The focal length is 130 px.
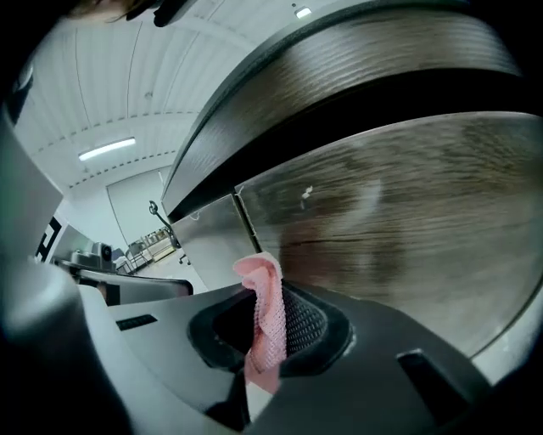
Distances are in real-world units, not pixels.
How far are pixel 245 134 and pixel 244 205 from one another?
6.6 centimetres

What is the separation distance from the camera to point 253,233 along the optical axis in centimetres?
13.9

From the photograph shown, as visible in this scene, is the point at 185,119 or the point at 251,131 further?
the point at 185,119

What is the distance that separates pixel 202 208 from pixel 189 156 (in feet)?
0.257

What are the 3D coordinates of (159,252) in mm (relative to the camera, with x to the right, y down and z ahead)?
(-3092, 978, 2755)

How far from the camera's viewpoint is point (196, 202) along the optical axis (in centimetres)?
19.9

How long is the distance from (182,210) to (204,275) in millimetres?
209

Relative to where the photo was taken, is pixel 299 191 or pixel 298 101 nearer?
pixel 298 101

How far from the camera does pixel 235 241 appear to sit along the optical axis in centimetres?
16.5

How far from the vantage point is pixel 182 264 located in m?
1.847

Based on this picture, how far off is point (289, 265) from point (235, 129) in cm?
13.5

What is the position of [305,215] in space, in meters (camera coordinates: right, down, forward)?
(0.025, -0.001, 0.095)

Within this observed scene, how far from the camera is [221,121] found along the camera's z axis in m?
0.097

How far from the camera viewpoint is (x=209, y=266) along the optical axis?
276 millimetres

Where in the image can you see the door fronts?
(407, 212)

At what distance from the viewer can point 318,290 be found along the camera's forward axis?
0.079m

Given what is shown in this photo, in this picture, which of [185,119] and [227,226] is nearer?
[227,226]

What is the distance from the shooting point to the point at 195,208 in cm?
20.9
